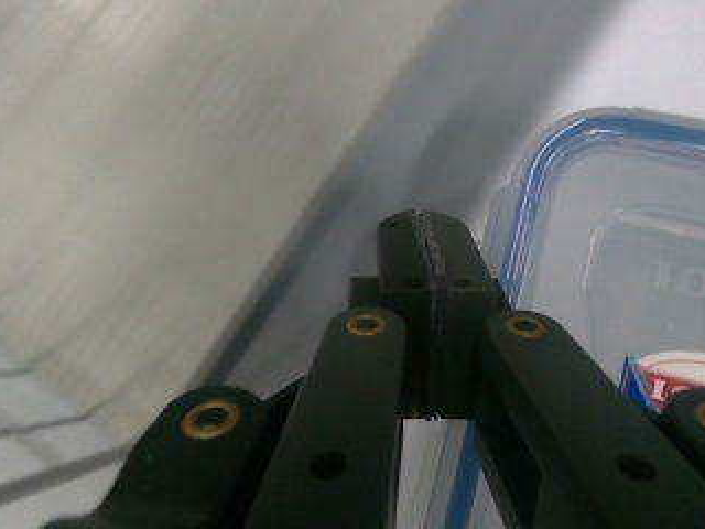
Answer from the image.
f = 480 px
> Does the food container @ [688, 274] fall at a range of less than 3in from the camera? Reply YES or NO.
NO
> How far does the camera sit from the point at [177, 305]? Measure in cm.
roughly 14.6cm
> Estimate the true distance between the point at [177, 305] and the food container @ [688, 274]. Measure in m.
roughly 0.146m
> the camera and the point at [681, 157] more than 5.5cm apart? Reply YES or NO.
YES
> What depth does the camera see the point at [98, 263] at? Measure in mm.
roughly 154mm
